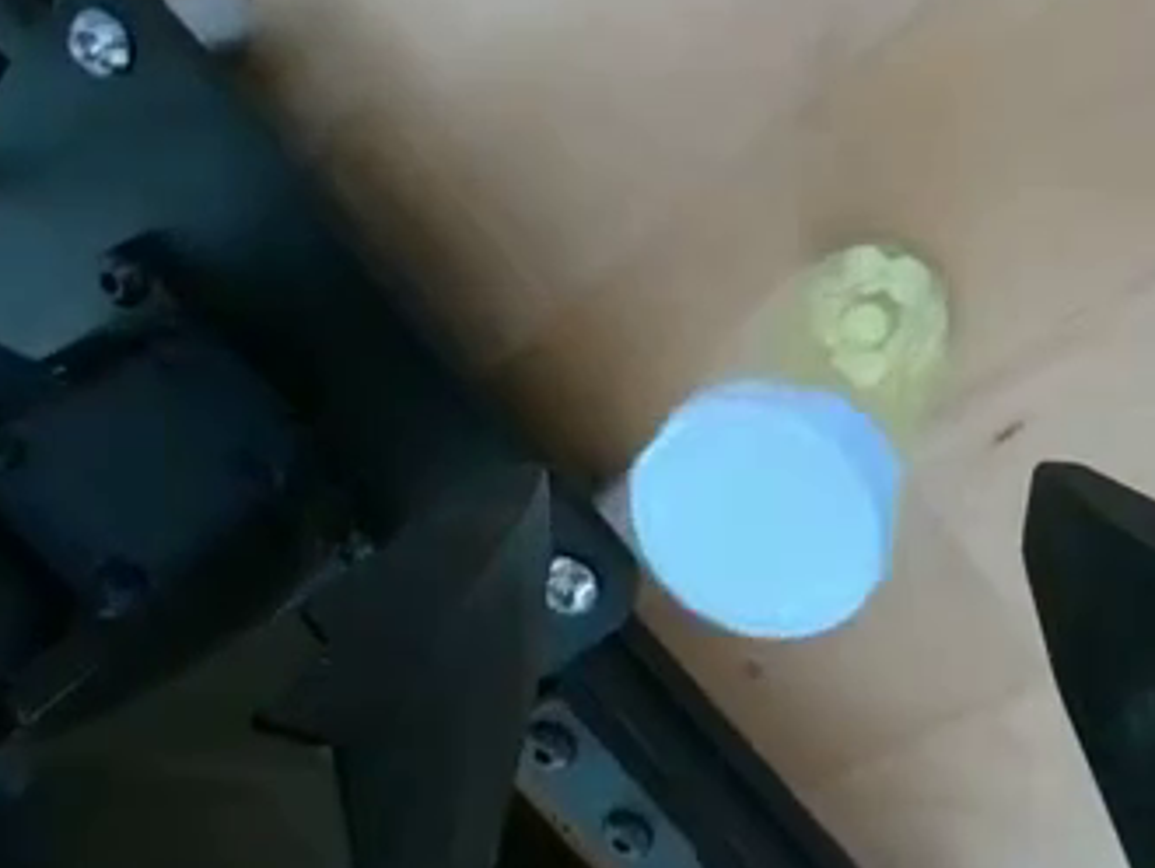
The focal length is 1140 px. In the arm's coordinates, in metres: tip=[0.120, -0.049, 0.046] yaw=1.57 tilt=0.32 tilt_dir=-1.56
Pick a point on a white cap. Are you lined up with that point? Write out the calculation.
White cap: at (764, 477)
Where the gripper would land: (788, 512)
Error right in the picture ≈ -0.002 m
Error up in the picture ≈ 0.004 m
Picture right, in the arm's axes = (cos(yaw), sin(yaw)) = (cos(1.57), sin(1.57)) = (0.001, 1.000)
Picture up, in the arm's axes = (-sin(yaw), cos(yaw)) = (-1.000, 0.001)
Move = error right × picture right + error up × picture up = -0.002 × (0.001, 1.000) + 0.004 × (-1.000, 0.001) = (-0.004, -0.002) m
Goal = tip + move = (0.120, -0.049) + (-0.004, -0.002) = (0.116, -0.051) m
Length of the move = √((-0.004)² + (-0.002)²) = 0.004 m
Lined up (within 0.02 m)? 0.004 < 0.02, so yes
